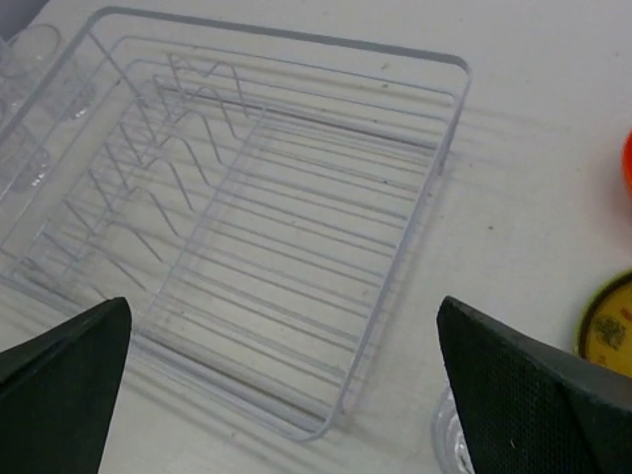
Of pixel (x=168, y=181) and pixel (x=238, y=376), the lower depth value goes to pixel (x=238, y=376).
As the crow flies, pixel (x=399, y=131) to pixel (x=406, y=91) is two inches.
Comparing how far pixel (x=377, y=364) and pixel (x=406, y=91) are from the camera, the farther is pixel (x=406, y=91).
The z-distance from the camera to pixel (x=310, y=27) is twenty-four inches.
